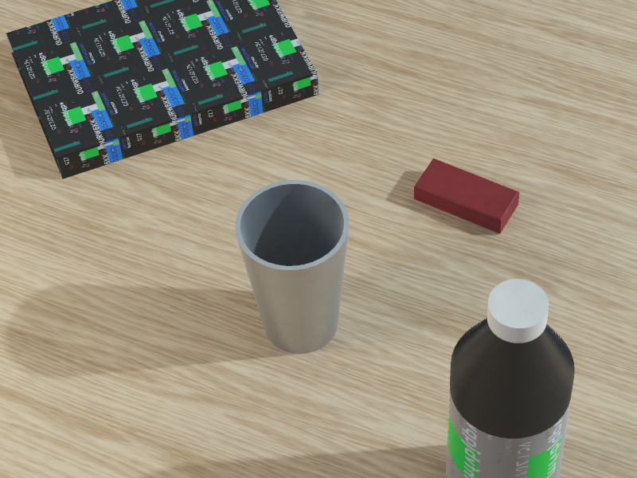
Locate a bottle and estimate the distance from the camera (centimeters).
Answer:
(509, 390), 82.9 centimeters

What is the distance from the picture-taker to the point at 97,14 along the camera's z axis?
1.185 m

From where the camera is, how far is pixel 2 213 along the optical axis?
1.103 metres

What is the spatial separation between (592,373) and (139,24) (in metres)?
0.417

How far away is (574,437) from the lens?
97.9 centimetres

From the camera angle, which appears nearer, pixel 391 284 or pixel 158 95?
pixel 391 284

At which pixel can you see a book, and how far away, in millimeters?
(156,73), 1147 millimeters

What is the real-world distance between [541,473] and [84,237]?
1.196 feet

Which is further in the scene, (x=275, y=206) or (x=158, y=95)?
(x=158, y=95)

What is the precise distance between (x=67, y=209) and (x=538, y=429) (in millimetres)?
399

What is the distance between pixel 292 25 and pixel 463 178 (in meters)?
0.201

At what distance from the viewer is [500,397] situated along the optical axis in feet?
2.730

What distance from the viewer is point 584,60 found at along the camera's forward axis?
1.166 metres

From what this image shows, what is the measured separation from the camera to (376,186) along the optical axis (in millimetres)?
1104

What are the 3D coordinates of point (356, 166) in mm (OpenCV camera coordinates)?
(26, -50, 1115)

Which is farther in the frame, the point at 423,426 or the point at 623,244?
the point at 623,244

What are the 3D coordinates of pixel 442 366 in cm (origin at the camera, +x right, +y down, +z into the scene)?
(7.7, 7.9, 101.4)

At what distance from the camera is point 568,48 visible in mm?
1174

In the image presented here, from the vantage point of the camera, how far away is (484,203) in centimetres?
107.1
